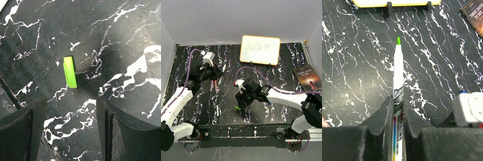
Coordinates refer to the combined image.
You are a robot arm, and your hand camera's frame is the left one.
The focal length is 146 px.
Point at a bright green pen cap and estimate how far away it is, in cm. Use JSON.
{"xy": [70, 72], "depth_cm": 19.4}
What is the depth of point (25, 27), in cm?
20.4
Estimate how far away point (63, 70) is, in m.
0.204
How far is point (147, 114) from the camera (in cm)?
18.7
